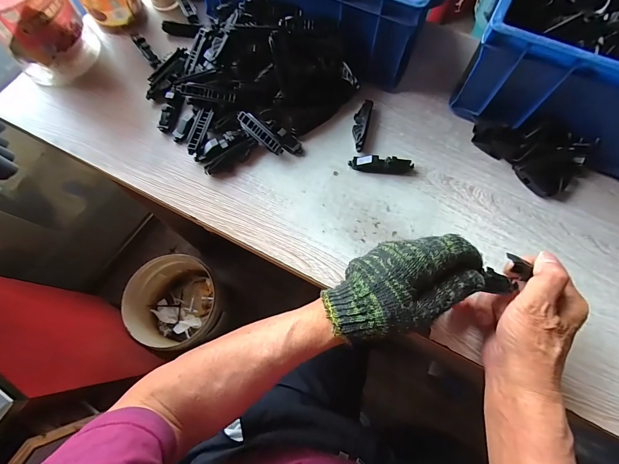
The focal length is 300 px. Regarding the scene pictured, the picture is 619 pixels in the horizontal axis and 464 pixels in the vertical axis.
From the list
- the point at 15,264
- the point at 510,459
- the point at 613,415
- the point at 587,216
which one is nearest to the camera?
the point at 510,459

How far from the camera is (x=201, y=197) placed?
39.2 centimetres

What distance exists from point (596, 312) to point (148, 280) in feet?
3.25

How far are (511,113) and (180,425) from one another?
512 millimetres

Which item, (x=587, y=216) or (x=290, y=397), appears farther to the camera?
(x=290, y=397)

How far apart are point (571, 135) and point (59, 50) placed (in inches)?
27.02

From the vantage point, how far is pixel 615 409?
30.6 centimetres

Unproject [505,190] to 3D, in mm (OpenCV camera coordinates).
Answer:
(252, -54, 389)

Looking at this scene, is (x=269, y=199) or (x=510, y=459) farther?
(x=269, y=199)

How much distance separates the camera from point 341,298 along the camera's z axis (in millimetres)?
297

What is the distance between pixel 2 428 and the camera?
1.172 feet

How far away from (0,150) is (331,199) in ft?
1.94

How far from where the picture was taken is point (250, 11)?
397 millimetres

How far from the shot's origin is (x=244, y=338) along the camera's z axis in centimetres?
30.8

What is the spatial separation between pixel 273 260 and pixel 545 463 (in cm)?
29.7

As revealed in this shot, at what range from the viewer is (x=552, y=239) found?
0.37 metres

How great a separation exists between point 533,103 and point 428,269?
0.26 metres

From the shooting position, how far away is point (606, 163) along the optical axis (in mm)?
391

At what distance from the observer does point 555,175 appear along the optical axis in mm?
375

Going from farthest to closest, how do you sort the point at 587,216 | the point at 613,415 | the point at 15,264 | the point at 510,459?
the point at 15,264, the point at 587,216, the point at 613,415, the point at 510,459

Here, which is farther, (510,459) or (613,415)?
(613,415)

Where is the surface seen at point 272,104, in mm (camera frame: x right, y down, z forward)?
(-48, -166, 396)

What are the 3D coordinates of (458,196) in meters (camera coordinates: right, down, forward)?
(0.191, -0.046, 0.389)
